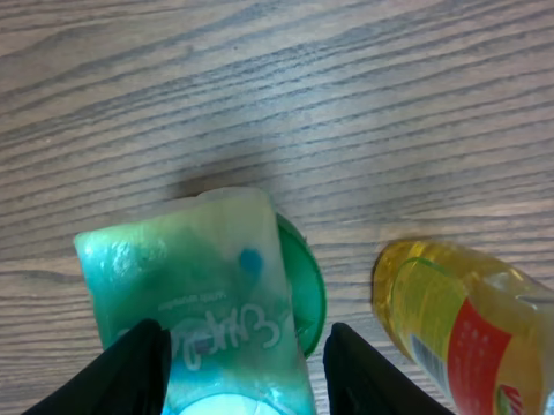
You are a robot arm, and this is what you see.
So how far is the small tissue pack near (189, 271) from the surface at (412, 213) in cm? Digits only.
15

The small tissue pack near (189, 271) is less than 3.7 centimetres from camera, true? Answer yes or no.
No

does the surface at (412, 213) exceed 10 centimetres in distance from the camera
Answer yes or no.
Yes

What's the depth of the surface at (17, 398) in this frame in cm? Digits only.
20

